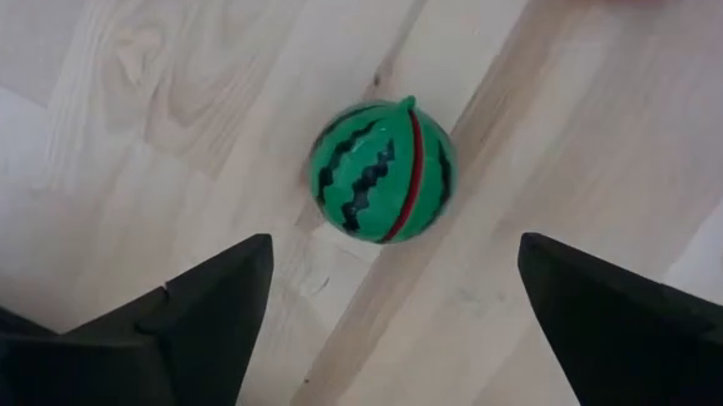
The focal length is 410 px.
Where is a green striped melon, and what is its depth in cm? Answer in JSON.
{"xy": [382, 172], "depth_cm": 15.6}
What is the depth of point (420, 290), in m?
0.225
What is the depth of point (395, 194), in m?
0.158
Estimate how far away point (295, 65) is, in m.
0.201
